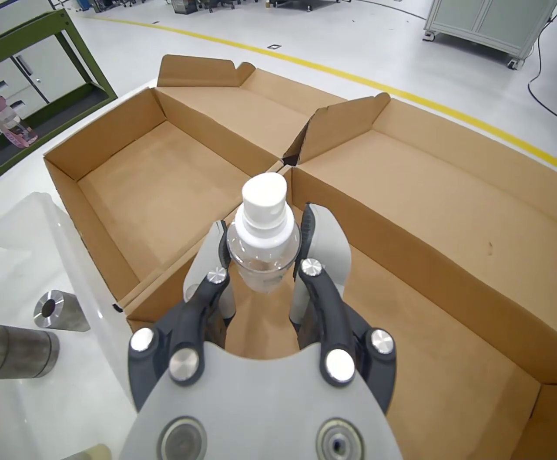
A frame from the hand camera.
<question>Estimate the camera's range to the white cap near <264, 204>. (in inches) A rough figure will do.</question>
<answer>about 3 inches</answer>
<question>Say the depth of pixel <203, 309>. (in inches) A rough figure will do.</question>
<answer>about 3 inches</answer>
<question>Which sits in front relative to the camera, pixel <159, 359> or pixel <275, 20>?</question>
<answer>pixel <159, 359></answer>
